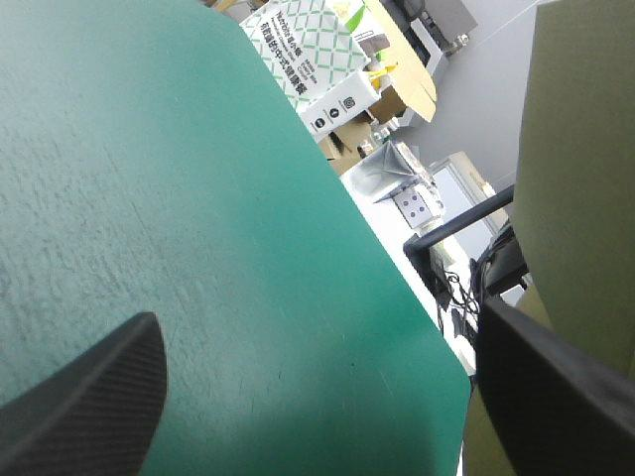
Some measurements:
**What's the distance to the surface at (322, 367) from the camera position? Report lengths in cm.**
49.4

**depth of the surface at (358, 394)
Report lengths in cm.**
51.8

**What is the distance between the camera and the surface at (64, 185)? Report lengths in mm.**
367

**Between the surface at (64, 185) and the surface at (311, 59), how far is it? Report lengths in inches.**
43.8

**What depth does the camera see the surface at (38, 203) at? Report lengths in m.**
0.338

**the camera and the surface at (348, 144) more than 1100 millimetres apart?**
yes

